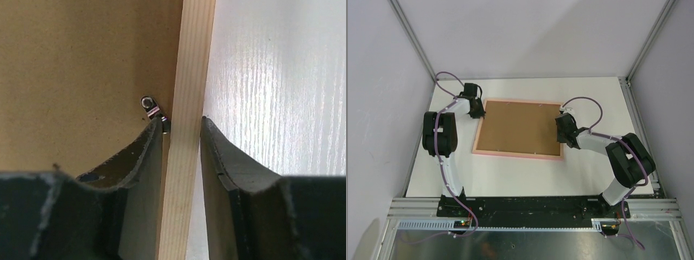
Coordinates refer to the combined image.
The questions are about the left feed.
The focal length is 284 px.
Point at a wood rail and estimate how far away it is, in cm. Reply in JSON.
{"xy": [198, 11], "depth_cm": 14.2}
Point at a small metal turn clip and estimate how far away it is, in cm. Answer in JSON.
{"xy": [151, 106], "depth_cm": 15.4}
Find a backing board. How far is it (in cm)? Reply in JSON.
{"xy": [57, 26], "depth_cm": 15.0}
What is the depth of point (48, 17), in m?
0.149
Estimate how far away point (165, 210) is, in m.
0.158
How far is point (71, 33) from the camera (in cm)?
15.0
